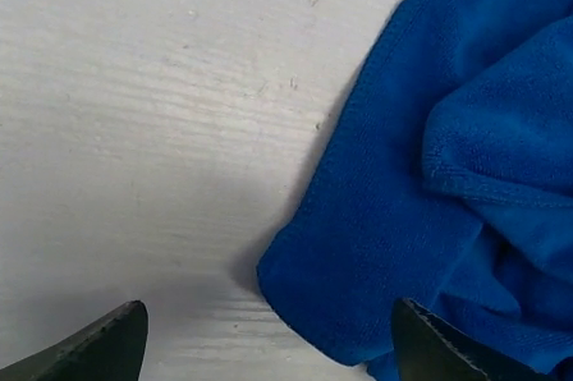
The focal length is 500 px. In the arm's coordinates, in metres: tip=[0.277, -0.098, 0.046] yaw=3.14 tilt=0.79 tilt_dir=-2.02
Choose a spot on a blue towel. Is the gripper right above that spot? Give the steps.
Blue towel: pixel (519, 170)
Going straight down, the gripper lands at: (232, 277)
Offset right in the image ≈ 0.093 m
Offset up in the image ≈ 0.039 m
Image right, in the arm's axes = (cos(yaw), sin(yaw)) = (cos(3.14), sin(3.14)) = (-1.000, 0.002)
Image up, in the arm's axes = (-sin(yaw), cos(yaw)) = (-0.002, -1.000)
Move = offset right · image right + offset up · image up = 0.093 · (-1.000, 0.002) + 0.039 · (-0.002, -1.000) = (-0.093, -0.039) m
New position = tip + move = (0.277, -0.098) + (-0.093, -0.039) = (0.184, -0.137) m
Length of the move = √((-0.093)² + (-0.039)²) = 0.101 m
Lined up (within 0.02 m)? 0.101 ≥ 0.02, so no
